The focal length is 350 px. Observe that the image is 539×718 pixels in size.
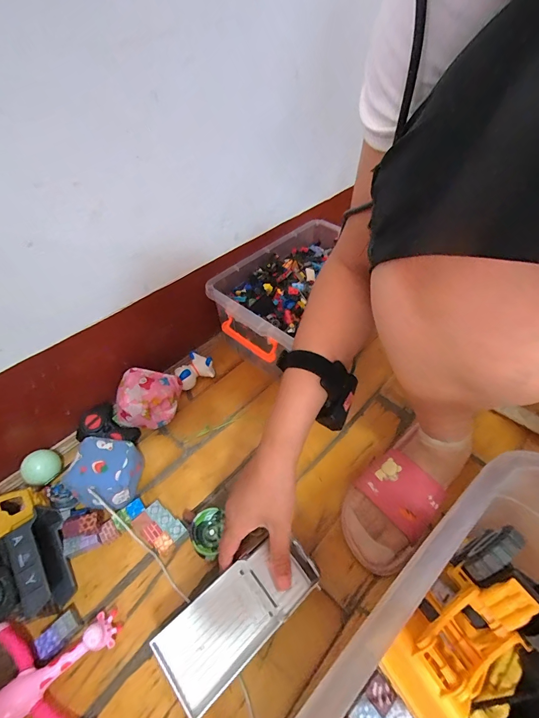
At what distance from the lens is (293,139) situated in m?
0.575

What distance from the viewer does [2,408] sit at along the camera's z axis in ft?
1.493

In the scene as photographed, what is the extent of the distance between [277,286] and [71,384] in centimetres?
36.8

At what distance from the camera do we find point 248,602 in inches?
15.07

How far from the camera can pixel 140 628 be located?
0.406 meters

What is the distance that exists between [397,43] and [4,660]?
667mm

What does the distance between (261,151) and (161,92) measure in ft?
0.633

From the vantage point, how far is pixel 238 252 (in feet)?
2.075

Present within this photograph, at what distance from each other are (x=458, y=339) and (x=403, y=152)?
0.108 meters

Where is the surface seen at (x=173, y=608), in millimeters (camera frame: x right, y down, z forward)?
(-116, 300, 418)

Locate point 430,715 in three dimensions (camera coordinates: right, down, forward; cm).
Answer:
(11.6, 25.7, 25.1)

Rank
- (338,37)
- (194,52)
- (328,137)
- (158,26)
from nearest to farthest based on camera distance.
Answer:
(158,26) < (194,52) < (338,37) < (328,137)

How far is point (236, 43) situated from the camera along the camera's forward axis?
420 millimetres

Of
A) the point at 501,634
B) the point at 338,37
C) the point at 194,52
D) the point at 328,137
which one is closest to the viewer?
the point at 501,634

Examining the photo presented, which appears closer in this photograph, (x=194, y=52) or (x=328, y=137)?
(x=194, y=52)

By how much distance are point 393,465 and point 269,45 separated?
0.573m

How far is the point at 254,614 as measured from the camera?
1.242 feet

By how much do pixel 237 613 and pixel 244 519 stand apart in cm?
11.3

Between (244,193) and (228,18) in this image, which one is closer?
(228,18)

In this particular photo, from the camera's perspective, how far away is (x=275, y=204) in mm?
629

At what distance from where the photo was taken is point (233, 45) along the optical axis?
420 millimetres

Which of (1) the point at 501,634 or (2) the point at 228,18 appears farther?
(2) the point at 228,18

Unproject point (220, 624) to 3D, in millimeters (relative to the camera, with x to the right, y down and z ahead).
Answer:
(-51, 280, 366)
